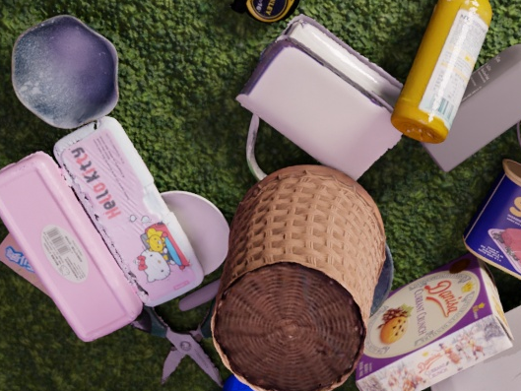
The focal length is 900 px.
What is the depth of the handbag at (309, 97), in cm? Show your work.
Endpoints: (237, 96), (398, 96)
Real size: about 15.9 cm
Size in the image = 398 - 237 = 161 px
Distance from the camera = focal length * real size / size in the image = 900 * 15.9 / 161 = 88.9 cm
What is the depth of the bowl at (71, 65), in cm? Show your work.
Endpoints: (64, 15), (64, 129)
Real size: about 11.3 cm
Size in the image = 129 - 15 = 114 px
Distance from the camera = focal length * real size / size in the image = 900 * 11.3 / 114 = 89.2 cm
